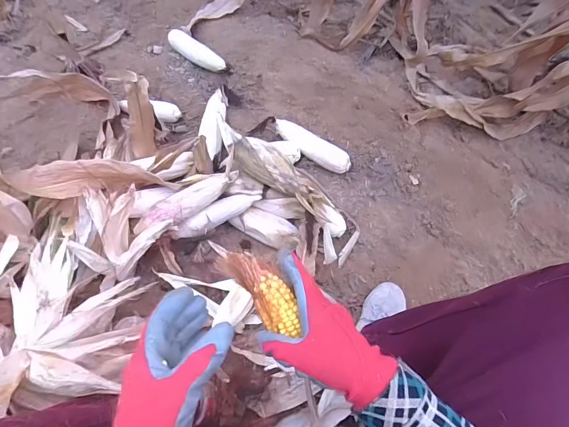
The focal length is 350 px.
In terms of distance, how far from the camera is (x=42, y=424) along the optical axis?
1.183ft

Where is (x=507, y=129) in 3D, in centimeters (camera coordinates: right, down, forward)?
(60.4, -22.7, 95.0)

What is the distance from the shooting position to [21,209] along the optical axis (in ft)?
2.464

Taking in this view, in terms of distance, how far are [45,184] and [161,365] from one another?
1.991ft

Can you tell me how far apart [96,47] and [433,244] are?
1136 mm

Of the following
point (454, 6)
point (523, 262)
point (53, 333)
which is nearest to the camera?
point (53, 333)

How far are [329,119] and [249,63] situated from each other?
0.957 feet

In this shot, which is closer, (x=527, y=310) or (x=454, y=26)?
(x=527, y=310)

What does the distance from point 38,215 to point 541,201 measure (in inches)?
43.40

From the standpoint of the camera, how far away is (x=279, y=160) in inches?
29.66

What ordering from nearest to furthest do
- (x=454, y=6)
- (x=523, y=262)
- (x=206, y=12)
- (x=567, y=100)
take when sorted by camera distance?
(x=523, y=262) < (x=567, y=100) < (x=206, y=12) < (x=454, y=6)

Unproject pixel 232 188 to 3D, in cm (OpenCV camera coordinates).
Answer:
(-11.4, -5.6, 77.5)

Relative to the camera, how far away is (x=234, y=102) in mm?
936

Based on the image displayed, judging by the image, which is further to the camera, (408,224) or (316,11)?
(316,11)

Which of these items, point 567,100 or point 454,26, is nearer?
point 567,100

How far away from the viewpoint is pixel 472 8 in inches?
50.77

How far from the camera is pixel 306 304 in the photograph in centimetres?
35.5

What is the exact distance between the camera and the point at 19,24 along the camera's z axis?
1150mm

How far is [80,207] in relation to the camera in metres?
0.781

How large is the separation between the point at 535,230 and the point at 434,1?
948mm

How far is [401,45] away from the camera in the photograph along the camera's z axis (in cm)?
109.1

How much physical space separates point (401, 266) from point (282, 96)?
0.527 meters

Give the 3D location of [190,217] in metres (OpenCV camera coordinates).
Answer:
(-0.199, 0.008, 0.742)
